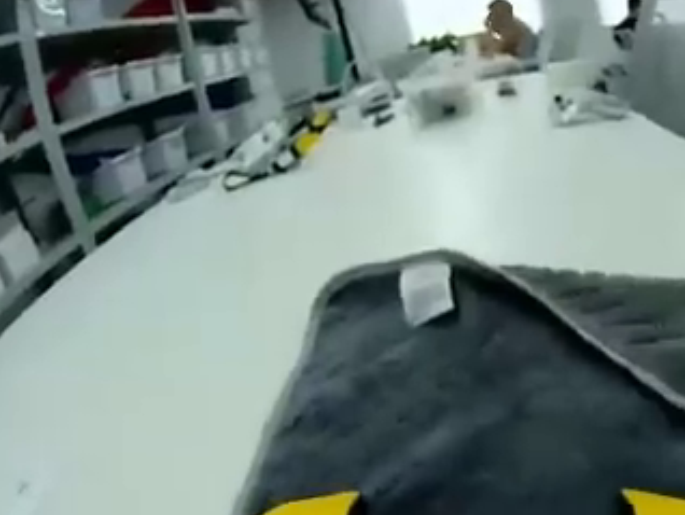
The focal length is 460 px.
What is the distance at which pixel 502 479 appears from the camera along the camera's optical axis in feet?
0.48

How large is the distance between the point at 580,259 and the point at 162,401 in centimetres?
30.1

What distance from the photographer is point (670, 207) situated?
0.932ft

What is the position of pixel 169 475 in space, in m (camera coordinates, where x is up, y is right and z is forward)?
(-0.113, -0.104, 0.221)

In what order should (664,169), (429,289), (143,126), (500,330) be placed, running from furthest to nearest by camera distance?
(143,126) > (664,169) > (429,289) > (500,330)

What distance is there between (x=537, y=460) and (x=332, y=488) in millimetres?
85

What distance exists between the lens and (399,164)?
0.66 m

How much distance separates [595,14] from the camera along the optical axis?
4218 mm

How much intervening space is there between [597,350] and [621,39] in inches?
195.51

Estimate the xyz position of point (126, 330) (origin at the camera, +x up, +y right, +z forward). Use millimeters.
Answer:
(-69, -237, 446)

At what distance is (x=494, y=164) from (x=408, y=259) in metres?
0.27

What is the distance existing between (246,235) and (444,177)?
26.0 cm

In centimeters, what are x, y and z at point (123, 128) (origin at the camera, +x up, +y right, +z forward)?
(99.4, -176.9, 318.4)

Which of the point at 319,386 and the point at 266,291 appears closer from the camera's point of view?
the point at 319,386

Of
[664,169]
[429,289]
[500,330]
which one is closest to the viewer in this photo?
[500,330]

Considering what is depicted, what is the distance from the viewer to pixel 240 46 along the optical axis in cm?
404.1

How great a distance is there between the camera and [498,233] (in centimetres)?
34.1

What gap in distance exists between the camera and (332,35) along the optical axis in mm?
1822

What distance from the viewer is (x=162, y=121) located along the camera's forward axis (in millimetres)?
3577

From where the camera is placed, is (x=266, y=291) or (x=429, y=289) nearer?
(x=429, y=289)

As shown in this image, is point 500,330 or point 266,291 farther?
point 266,291

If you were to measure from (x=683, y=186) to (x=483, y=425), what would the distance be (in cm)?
30.3

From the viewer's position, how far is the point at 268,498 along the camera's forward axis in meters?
0.18
